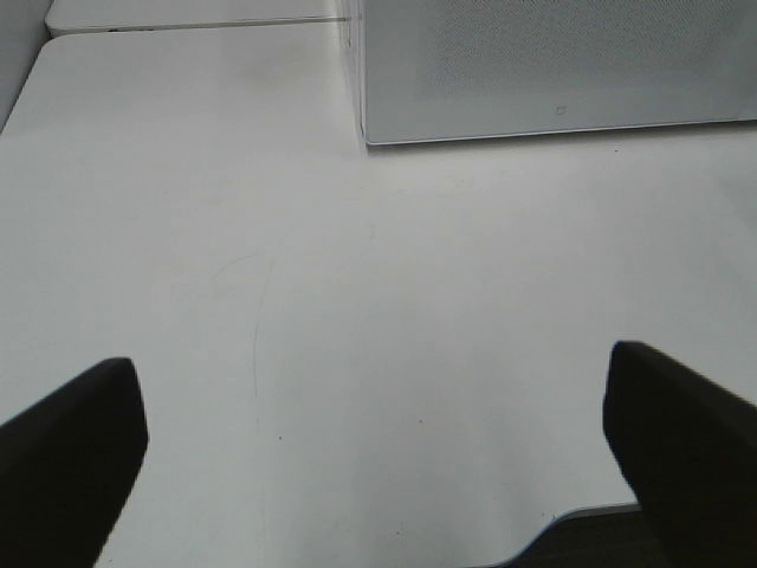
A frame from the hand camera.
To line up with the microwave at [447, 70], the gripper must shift right.
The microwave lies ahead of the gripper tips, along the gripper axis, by 0.41m.
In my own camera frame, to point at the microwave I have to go up.
